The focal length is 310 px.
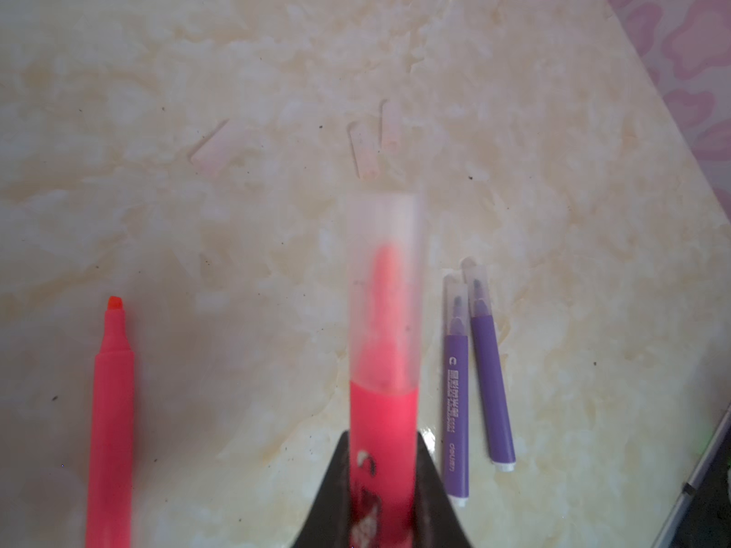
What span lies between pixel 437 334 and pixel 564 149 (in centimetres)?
24.6

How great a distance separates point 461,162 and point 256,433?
0.243 metres

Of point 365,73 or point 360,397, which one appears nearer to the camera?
point 360,397

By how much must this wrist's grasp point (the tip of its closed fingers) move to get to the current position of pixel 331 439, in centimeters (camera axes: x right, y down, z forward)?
(-2.3, 4.1, 9.1)

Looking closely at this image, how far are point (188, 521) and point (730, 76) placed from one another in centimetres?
71.0

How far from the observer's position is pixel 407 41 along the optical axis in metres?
0.275

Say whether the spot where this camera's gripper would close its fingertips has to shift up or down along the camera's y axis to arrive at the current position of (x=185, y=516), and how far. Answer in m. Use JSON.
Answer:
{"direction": "down", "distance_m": 0.062}

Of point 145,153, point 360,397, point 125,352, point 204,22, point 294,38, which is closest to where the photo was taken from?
point 360,397

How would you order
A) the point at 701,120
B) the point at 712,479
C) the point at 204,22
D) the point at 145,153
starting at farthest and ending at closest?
the point at 701,120 > the point at 712,479 > the point at 204,22 > the point at 145,153

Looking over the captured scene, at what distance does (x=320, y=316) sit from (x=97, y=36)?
0.209 meters

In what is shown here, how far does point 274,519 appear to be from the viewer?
0.168m

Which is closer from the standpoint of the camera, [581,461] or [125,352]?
[125,352]

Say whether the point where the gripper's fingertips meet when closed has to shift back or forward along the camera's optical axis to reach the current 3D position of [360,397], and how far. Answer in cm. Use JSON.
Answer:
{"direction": "back", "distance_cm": 2.8}

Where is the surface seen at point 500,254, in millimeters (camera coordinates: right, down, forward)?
(114, -15, 255)

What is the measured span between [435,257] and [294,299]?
0.356 ft

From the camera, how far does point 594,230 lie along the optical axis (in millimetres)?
301

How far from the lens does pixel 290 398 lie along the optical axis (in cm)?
18.3

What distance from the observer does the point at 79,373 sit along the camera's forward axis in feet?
0.517

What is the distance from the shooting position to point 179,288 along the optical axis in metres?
0.178

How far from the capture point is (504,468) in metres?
0.202

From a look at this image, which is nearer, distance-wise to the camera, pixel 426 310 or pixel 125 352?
pixel 125 352

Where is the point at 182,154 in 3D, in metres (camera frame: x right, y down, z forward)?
(-0.112, -0.069, 0.194)

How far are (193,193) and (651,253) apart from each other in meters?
0.438

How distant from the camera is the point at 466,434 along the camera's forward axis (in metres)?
0.197

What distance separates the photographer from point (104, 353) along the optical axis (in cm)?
15.4

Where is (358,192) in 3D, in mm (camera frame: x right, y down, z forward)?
(-5, -56, 226)

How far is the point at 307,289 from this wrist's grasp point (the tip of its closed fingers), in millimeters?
120
